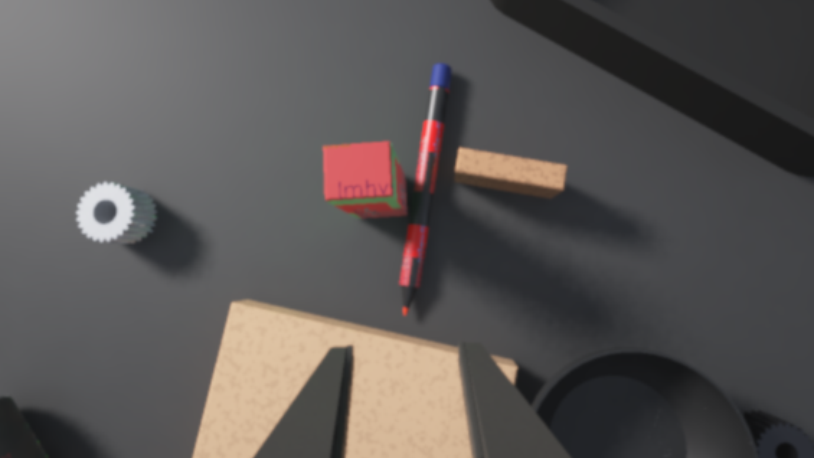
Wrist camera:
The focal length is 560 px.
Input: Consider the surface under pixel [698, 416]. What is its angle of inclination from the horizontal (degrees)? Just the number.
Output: 47
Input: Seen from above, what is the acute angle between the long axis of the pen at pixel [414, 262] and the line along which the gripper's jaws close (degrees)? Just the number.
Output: 80
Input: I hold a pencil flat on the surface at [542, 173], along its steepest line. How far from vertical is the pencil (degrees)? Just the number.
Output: 90
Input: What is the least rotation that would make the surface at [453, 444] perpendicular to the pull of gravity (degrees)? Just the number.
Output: 0
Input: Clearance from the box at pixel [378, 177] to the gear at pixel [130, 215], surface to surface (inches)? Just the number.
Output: 4.4
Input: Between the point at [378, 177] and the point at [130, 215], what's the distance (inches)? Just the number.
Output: 5.9
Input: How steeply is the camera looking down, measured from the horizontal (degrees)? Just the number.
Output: 85
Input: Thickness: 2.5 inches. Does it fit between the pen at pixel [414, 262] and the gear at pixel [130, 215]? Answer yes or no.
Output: Yes.
